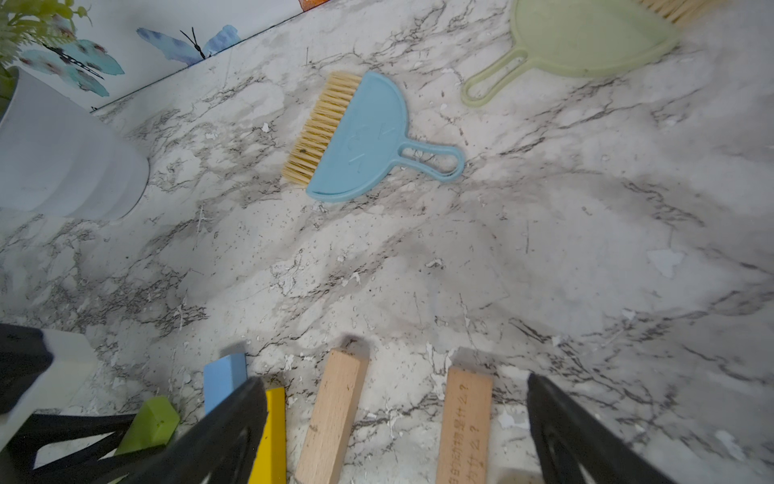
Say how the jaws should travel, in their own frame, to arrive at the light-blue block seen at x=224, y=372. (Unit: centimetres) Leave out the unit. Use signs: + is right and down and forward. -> [-12.7, 8.8, 7.9]
